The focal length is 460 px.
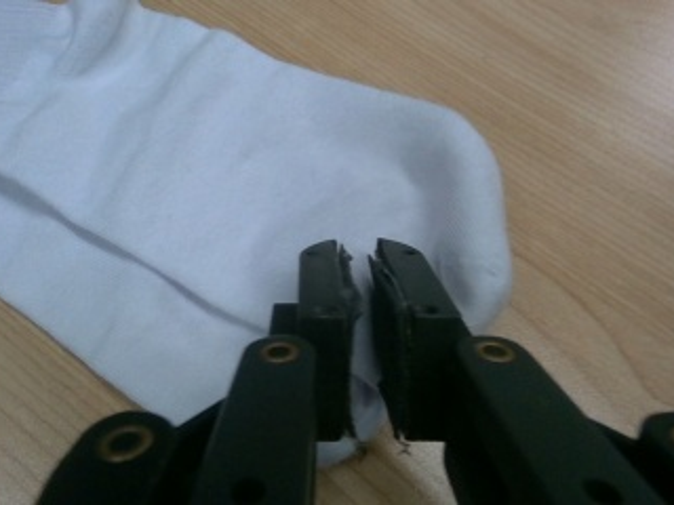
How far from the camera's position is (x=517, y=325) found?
11.9 centimetres

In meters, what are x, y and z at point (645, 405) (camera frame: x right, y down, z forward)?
(0.074, 0.037, 0.112)

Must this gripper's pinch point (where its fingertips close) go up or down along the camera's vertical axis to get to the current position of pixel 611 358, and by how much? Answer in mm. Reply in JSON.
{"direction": "down", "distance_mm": 18}

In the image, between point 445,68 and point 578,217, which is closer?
point 578,217

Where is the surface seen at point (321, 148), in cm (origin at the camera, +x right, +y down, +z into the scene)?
(-0.5, -3.0, 13.0)

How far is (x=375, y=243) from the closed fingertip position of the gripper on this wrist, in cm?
1.2

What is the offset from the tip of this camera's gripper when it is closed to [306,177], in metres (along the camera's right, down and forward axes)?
(-0.012, -0.029, 0.013)

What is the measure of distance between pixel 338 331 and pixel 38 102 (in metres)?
0.14

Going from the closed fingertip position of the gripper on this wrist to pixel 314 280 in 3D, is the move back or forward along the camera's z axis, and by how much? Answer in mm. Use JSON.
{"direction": "back", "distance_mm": 26}

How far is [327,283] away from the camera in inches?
3.35

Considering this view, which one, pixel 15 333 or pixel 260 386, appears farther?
pixel 15 333

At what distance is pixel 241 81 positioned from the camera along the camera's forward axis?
0.478 feet

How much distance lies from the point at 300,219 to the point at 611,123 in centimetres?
10.8

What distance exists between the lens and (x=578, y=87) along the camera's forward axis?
156 millimetres

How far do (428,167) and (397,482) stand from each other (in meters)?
0.08

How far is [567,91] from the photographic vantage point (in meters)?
0.15

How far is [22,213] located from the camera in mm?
129

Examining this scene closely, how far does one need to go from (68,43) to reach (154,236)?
0.10 meters

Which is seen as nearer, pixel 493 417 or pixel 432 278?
pixel 493 417

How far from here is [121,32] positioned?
0.514 feet

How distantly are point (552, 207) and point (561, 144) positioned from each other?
0.02 m

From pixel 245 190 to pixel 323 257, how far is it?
40mm

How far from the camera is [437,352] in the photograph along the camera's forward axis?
75mm

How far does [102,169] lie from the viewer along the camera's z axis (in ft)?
0.44

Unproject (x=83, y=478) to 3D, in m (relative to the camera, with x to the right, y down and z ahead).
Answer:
(-0.028, 0.025, 0.048)

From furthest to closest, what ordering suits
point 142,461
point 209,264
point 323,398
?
point 209,264, point 323,398, point 142,461

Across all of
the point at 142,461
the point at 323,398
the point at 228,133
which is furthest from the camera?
the point at 228,133
